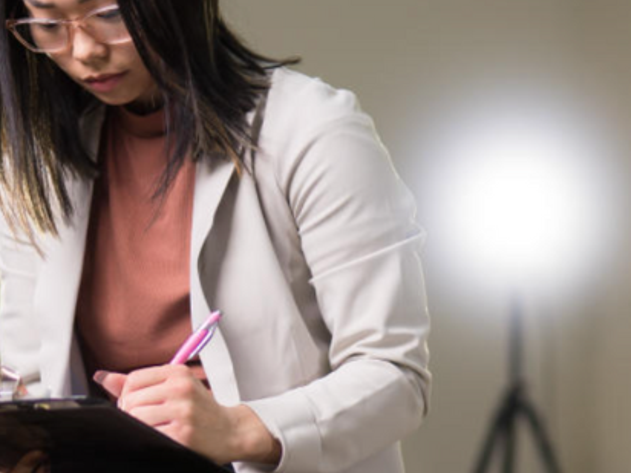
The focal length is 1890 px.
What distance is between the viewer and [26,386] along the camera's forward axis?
1660mm

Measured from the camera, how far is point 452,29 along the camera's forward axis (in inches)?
186

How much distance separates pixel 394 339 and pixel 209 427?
188 mm

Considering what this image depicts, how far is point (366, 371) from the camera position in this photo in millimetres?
1443

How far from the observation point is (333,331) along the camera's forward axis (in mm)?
1502

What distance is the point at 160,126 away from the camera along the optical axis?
166cm

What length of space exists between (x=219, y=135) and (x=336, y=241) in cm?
13

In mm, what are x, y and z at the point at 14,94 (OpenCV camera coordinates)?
(-257, -122, 1652)

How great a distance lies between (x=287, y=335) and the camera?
1524mm

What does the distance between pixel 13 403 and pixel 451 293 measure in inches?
132

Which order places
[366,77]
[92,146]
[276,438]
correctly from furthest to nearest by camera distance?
[366,77] → [92,146] → [276,438]

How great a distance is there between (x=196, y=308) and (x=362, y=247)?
14 cm

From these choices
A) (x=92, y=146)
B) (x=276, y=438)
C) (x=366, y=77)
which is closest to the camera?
(x=276, y=438)

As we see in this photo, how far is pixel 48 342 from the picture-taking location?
1.61 meters

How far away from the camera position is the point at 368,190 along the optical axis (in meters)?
1.52

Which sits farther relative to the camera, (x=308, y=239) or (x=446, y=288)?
(x=446, y=288)

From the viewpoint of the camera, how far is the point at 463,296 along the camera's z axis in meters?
4.65

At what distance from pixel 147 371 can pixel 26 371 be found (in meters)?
0.27

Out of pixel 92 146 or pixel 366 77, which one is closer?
pixel 92 146

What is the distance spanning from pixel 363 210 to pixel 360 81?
2979 millimetres

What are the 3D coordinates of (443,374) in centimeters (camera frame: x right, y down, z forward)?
(31, 34, 458)

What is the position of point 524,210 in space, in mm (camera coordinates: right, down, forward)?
(507, -63, 4558)
